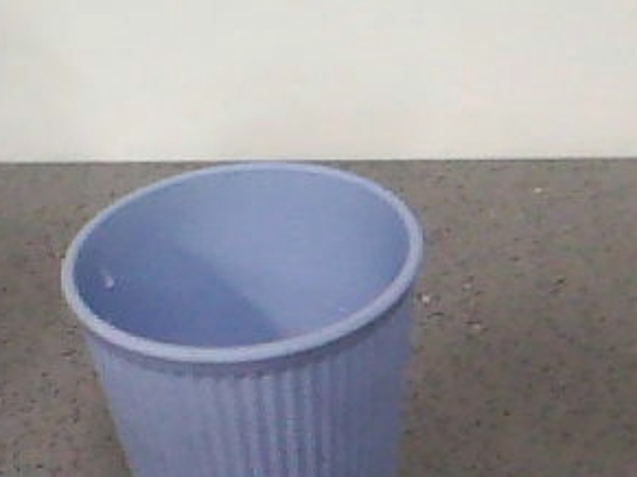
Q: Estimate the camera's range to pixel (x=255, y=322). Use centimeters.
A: 29.6 cm
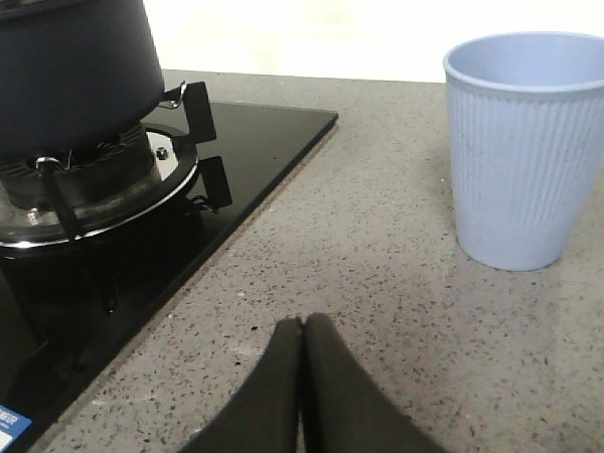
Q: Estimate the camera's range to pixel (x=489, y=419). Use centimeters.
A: 19.9 cm
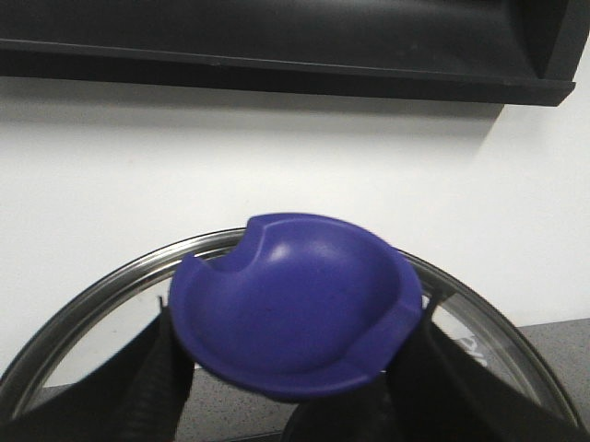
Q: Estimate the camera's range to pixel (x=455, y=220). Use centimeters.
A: 52.0 cm
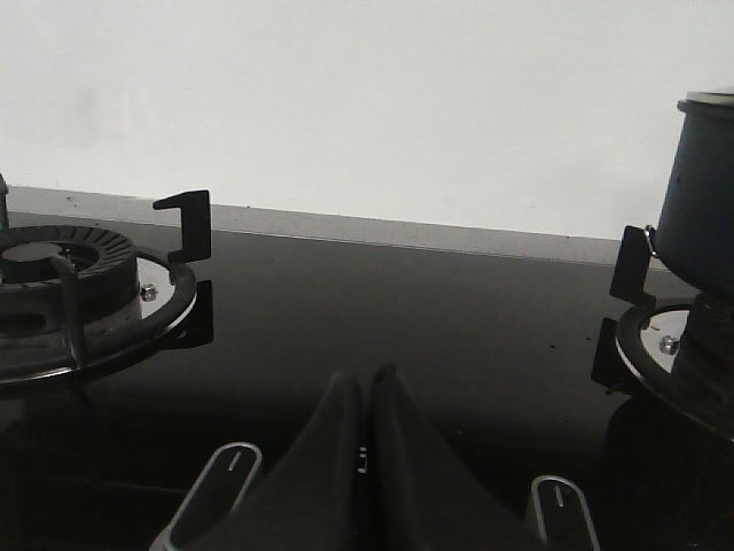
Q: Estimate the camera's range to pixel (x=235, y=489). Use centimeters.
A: 9.4 cm
